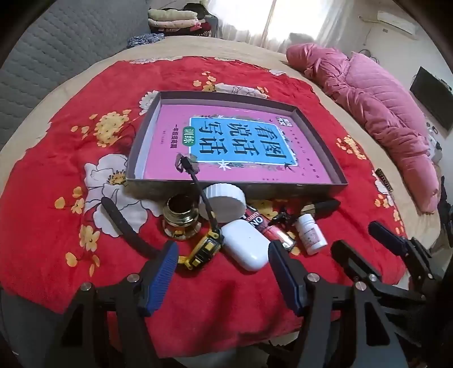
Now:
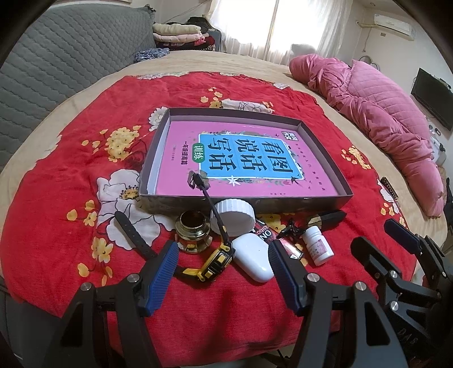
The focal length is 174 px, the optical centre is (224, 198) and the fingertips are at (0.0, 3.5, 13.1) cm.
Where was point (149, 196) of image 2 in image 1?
[136, 180]
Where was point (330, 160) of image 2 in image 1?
[325, 148]
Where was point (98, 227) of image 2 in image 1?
[85, 214]
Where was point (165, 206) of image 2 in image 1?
[153, 190]
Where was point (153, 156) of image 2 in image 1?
[142, 140]
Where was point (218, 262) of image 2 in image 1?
[206, 249]
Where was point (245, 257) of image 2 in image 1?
[235, 244]
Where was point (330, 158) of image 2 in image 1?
[325, 146]
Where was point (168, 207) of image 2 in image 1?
[156, 191]
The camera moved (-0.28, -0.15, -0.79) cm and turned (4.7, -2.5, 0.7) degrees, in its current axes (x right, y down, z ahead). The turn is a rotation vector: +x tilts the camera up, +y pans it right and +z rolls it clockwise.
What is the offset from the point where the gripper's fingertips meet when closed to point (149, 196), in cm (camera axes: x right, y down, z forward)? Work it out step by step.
In image 1: (136, 180)
Lens distortion: small
Without the rotation = (136, 180) rotated by (-4.7, 2.5, -0.7) degrees = (146, 196)
Shift in x = 146 - 149 = -3 px, too small to triangulate
Estimated depth ≈ 17.3 cm
Right of the camera ≈ -8.0 cm
Down from the camera ≈ -0.2 cm
Offset = (right, down, depth) - fingertips = (-8.0, -0.2, 17.3) - (0.0, 3.5, 13.1) = (-8.0, -3.7, 4.2) cm
If I closed now, would that point be between the fingertips? no
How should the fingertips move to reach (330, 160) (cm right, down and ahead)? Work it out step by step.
In image 1: (325, 148)
Lens distortion: too large to triangulate
Estimated depth ≈ 27.5 cm
Right of the camera ≈ 19.6 cm
Down from the camera ≈ -6.9 cm
Offset = (right, down, depth) - fingertips = (19.6, -6.9, 27.5) - (0.0, 3.5, 13.1) = (19.6, -10.4, 14.4) cm
If I closed now, would that point be between the fingertips? no
